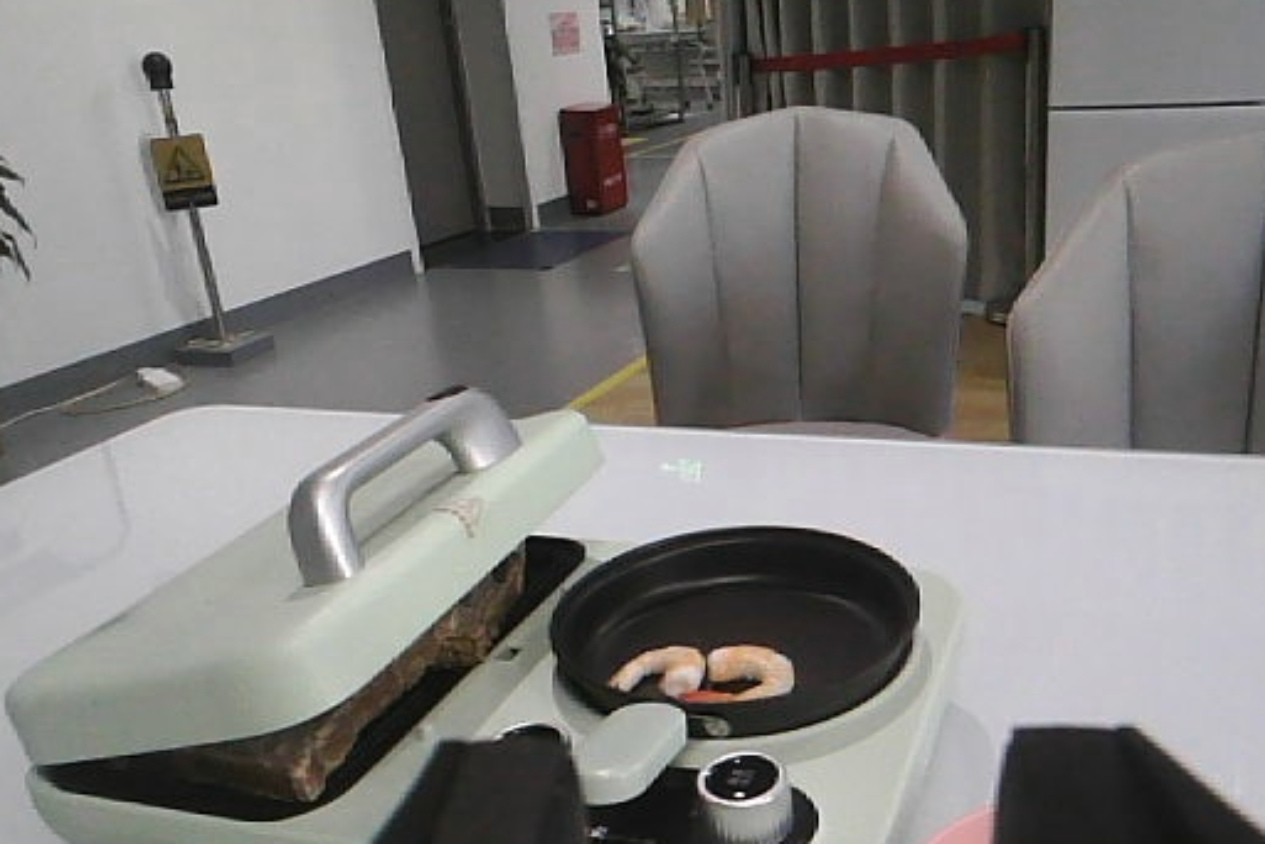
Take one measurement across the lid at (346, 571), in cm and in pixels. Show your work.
Physical size ≈ 26.1 cm
Endpoints: (79, 758), (577, 412)
Size in pixels = √((577 − 79)² + (758 − 412)²) = 606 px
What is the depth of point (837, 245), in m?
1.805
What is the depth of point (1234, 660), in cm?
61.5
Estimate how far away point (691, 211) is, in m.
1.781
